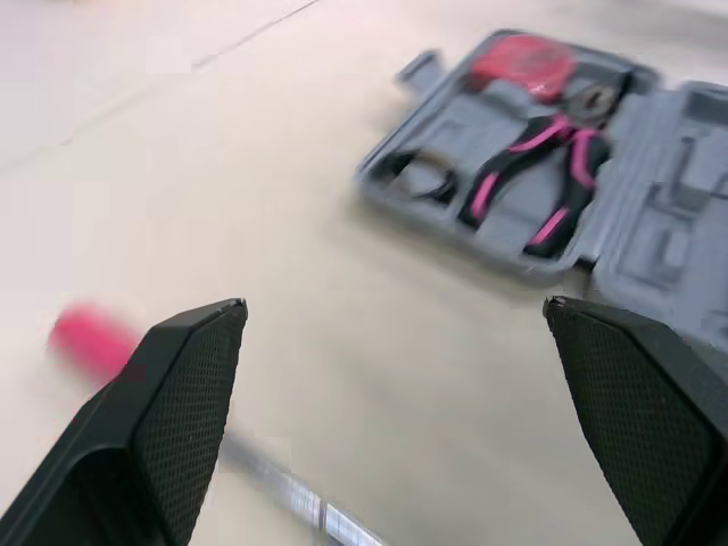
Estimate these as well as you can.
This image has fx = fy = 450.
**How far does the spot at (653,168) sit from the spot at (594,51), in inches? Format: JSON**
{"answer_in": 4.5}

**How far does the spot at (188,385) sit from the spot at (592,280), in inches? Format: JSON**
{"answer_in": 7.5}

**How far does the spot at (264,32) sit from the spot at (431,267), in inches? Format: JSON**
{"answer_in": 11.8}

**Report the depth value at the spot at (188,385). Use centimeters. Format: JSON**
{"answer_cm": 6.9}

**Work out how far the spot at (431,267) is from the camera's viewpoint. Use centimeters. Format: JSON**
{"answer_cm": 22.4}

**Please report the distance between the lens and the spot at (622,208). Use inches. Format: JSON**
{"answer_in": 9.0}

